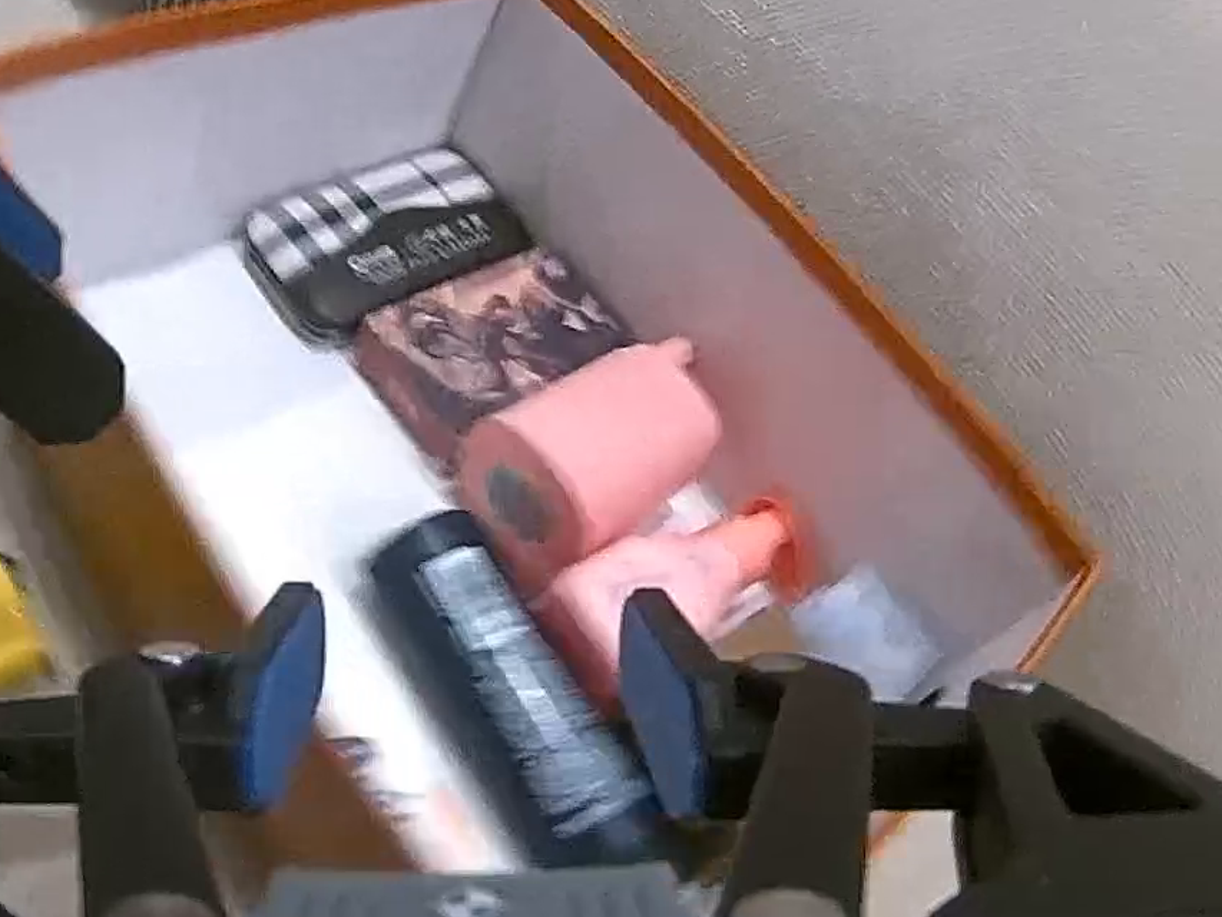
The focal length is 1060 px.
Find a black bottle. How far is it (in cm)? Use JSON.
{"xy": [510, 682], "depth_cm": 28.7}
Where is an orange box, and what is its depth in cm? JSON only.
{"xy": [797, 238], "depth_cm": 31.3}
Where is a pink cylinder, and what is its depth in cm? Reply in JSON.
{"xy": [589, 460], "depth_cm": 31.4}
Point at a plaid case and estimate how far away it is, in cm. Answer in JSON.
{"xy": [381, 231], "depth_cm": 38.9}
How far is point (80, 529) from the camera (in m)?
0.30
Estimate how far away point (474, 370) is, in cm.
35.9
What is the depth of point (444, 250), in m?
0.39
